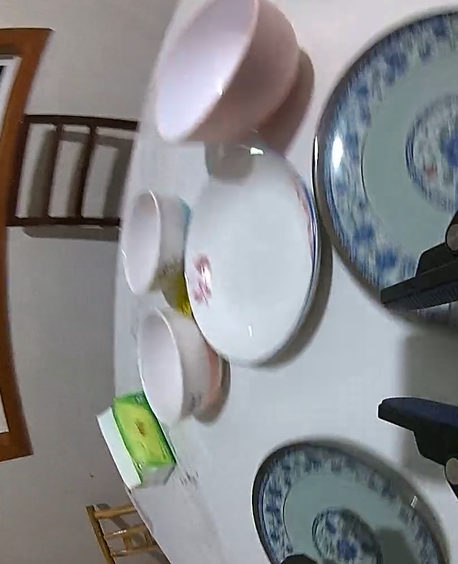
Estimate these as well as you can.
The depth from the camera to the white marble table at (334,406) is 22.9 centimeters.
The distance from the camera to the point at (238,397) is 32.8 centimeters.
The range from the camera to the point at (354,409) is 21.5 centimeters.
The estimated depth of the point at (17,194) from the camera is 90.1 centimeters.
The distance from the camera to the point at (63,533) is 119.7 centimeters.
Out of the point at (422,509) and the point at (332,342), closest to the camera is the point at (422,509).
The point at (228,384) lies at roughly 34.2 centimeters from the camera.
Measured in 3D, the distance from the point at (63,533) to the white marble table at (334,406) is 168.1 centimeters.
